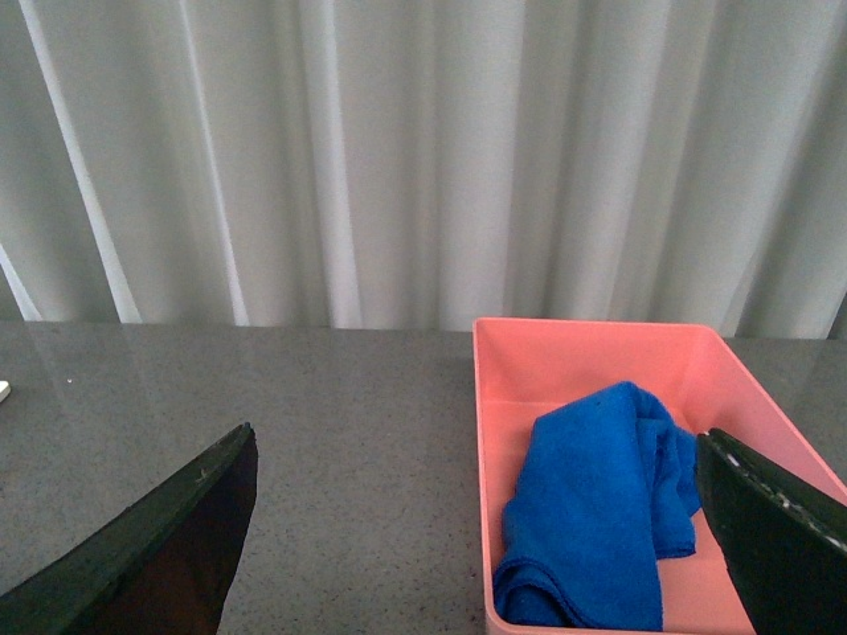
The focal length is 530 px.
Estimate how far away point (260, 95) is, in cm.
62.2
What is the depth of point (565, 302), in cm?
72.9
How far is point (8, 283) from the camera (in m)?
0.742
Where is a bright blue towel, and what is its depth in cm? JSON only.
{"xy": [596, 509], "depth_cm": 39.0}
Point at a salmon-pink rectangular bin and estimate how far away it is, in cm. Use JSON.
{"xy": [596, 351], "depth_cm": 56.1}
